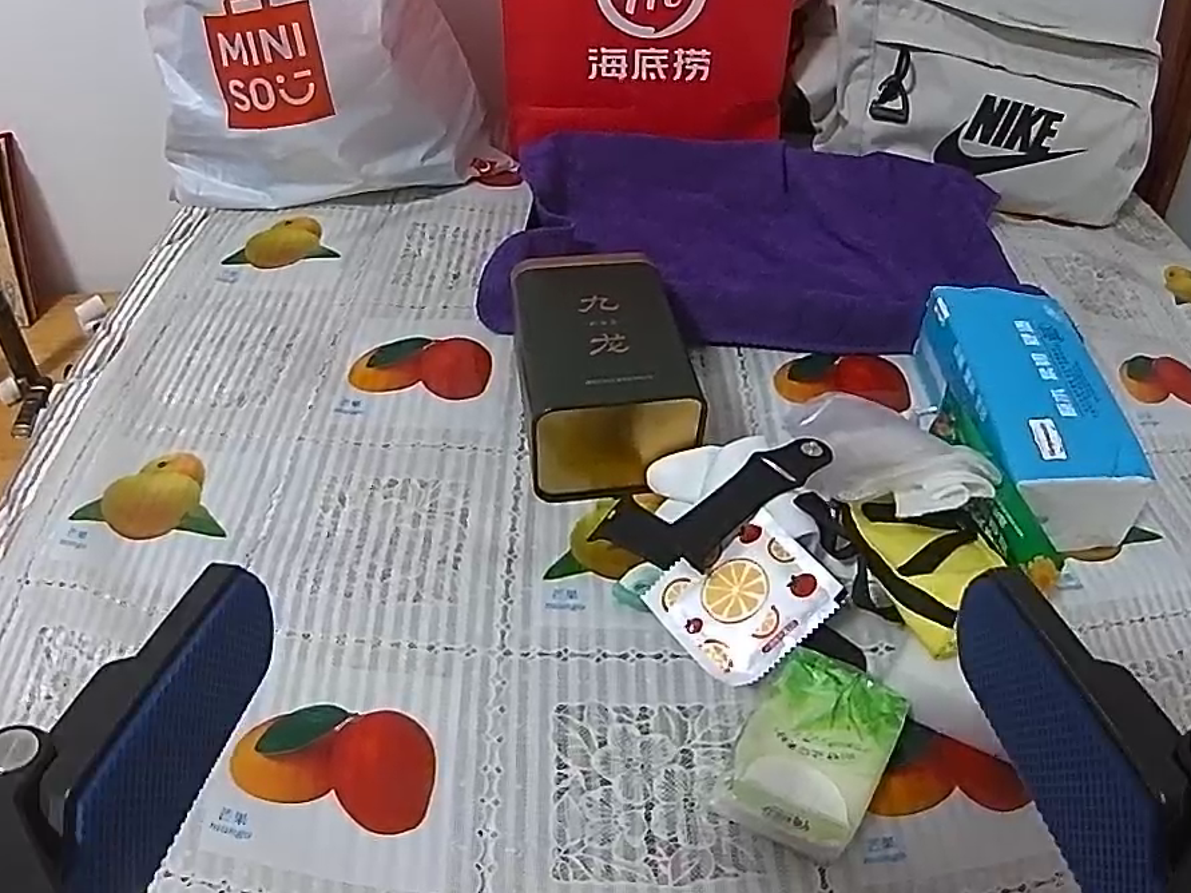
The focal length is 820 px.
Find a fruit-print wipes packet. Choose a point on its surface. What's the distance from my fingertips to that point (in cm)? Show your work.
Where the fingertips would meet: at (615, 551), depth ≈ 13.1 cm
Fruit-print wipes packet: at (753, 607), depth ≈ 32.0 cm
Ahead = object depth - fingertip depth = 32.0 - 13.1 = 18.9 cm
Right of the fingertips ≈ 5.6 cm
Down from the fingertips ≈ 7.5 cm
Distance = sqrt(ahead^2 + right^2 + down^2) = sqrt(18.9^2 + 5.6^2 + 7.5^2) = 21.1 cm
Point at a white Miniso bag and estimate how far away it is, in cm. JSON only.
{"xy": [314, 75], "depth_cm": 51.4}
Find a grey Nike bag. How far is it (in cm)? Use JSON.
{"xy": [939, 70], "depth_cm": 61.2}
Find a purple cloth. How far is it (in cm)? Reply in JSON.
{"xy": [775, 245], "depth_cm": 57.8}
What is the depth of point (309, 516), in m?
0.378
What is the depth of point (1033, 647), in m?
0.087
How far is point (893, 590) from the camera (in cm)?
30.3
